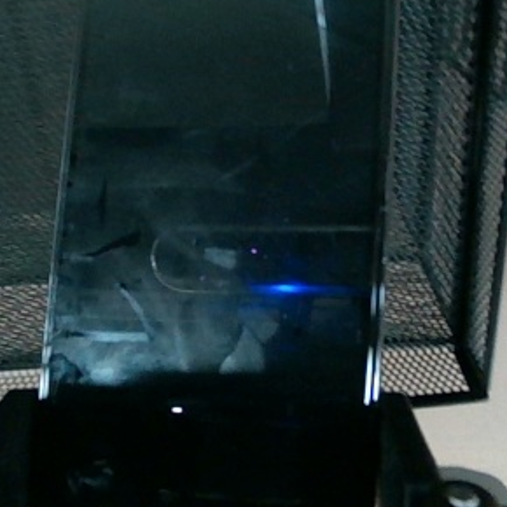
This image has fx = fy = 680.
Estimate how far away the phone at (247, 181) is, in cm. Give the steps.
Actual size ≈ 6.7 cm
Endpoints: (61, 172), (383, 188)
Size in pixels = √((383 − 61)² + (188 − 172)²) = 322 px
Depth = focal length × actual size / size in pixels = 680 × 6.7 / 322 = 14.1 cm
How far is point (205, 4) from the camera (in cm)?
14.4
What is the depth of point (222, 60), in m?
0.143
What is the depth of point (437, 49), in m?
0.271
